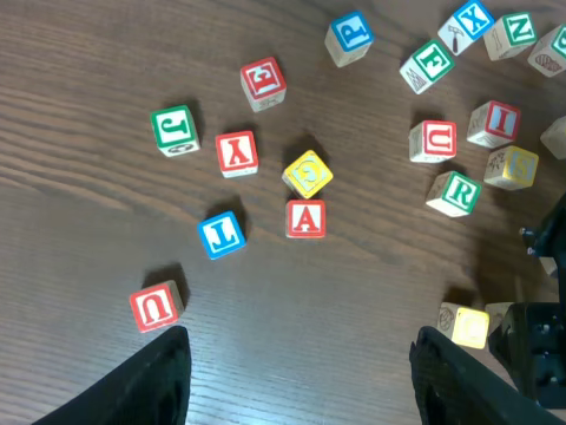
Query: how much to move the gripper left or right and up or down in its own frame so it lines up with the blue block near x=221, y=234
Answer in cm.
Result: Move 6.1 centimeters left and 7.5 centimeters down.
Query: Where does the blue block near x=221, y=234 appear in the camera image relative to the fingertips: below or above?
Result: The blue block near x=221, y=234 appears above the fingertips in the camera image.
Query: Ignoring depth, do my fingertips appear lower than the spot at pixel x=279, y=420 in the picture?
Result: No.
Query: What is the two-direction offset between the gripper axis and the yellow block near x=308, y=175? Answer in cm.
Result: It's 0.8 centimeters right and 3.8 centimeters down.
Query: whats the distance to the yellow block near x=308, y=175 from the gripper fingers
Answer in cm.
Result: Something like 22.7 centimeters.
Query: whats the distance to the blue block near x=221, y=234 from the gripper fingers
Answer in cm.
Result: Something like 21.5 centimeters.
